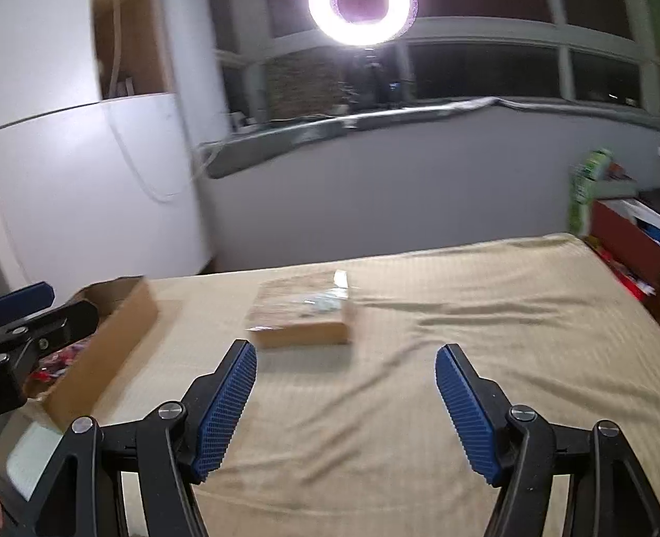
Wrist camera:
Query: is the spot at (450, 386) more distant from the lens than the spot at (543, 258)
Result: No
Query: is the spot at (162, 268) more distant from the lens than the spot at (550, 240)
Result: Yes
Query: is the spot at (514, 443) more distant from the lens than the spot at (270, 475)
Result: No
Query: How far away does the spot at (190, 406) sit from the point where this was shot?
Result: 0.076 m
